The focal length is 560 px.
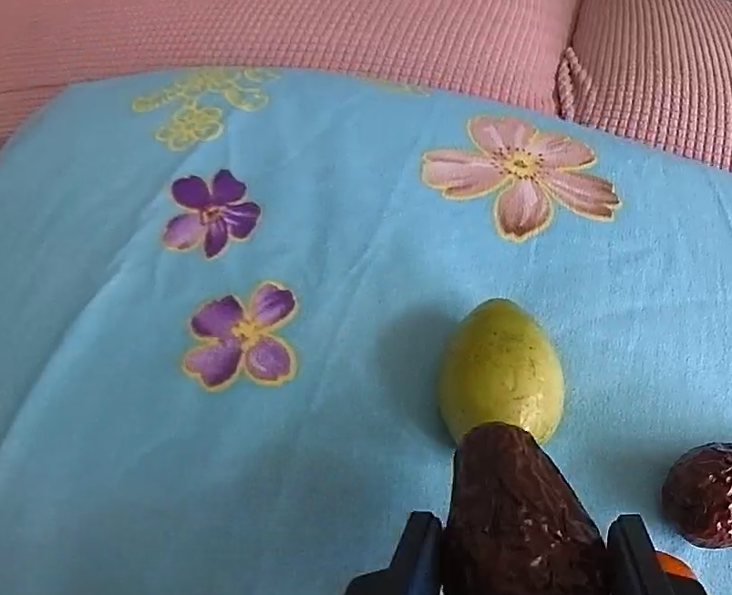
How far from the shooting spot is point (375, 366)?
0.607 ft

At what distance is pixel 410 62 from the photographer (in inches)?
13.79

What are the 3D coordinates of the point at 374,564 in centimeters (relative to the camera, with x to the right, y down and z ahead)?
(0.0, 7.4, 14.6)

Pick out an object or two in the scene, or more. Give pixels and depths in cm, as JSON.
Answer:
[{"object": "blue flowered cloth", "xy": [99, 469], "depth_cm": 16.1}, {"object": "pink-cushioned sofa", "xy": [327, 5], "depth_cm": 38.4}, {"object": "yellow-green fruit", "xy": [500, 371], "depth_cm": 15.6}, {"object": "dark brown wrinkled date", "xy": [520, 547], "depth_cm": 9.7}]

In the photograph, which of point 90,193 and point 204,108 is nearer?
point 90,193

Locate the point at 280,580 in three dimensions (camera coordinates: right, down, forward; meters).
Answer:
(-0.028, 0.077, 0.143)

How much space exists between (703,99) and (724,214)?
14.6 cm

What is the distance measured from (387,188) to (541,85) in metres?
0.202

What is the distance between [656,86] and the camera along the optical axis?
338 millimetres

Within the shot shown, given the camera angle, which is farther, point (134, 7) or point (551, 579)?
point (134, 7)

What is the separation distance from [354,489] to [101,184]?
0.612ft

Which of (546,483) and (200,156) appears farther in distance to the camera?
(200,156)

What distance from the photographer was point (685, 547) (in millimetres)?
142

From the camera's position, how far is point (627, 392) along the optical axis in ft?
0.581

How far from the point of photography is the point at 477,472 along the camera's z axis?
11.8 cm

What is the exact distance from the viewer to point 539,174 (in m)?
0.243

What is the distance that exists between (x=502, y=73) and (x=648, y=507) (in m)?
0.303

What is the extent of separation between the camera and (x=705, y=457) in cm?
14.1
